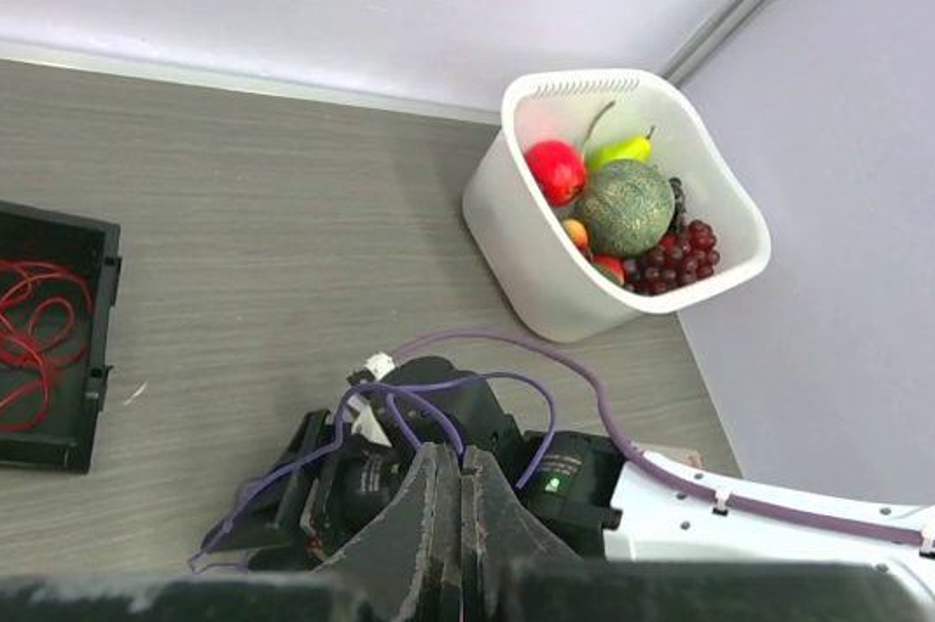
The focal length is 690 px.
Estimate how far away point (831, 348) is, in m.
0.813
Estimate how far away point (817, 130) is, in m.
0.803
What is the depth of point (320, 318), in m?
0.653
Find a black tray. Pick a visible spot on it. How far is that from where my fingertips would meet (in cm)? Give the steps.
Where the fingertips would meet: at (458, 467), depth ~ 14.9 cm
Black tray: at (18, 222), depth ~ 48.2 cm
Ahead = object depth - fingertip depth = 48.2 - 14.9 = 33.3 cm
Right of the fingertips ~ -32.0 cm
Down from the fingertips ~ -13.2 cm
Total distance = sqrt(ahead**2 + right**2 + down**2) = sqrt(33.3**2 + (-32.0)**2 + (-13.2)**2) = 48.0 cm
